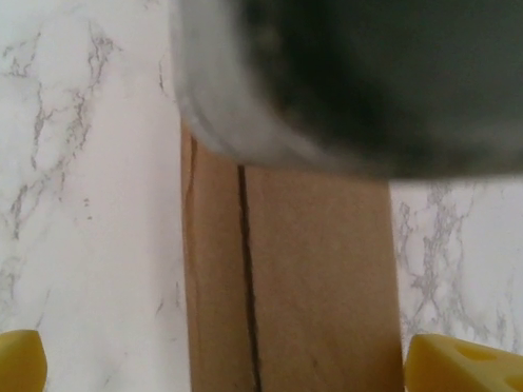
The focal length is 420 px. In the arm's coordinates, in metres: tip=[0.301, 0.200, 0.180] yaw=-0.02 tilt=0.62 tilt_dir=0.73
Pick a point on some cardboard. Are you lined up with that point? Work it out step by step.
Cardboard: at (292, 281)
Where the gripper would land, going straight down: (226, 351)
Offset right in the image: about 0.009 m
Offset up in the image: about 0.017 m
Image right, in the arm's axes = (cos(yaw), sin(yaw)) = (cos(-0.02), sin(-0.02)) = (1.000, -0.020)
Image up, in the arm's axes = (-sin(yaw), cos(yaw)) = (0.020, 1.000)
Move = offset right * image right + offset up * image up = 0.009 * (1.000, -0.020) + 0.017 * (0.020, 1.000) = (0.009, 0.017) m
Goal = tip + move = (0.301, 0.200) + (0.009, 0.017) = (0.310, 0.217) m
Length of the move = sqrt(0.009^2 + 0.017^2) = 0.019 m
Lined up (within 0.02 m)? 0.019 < 0.02, so yes
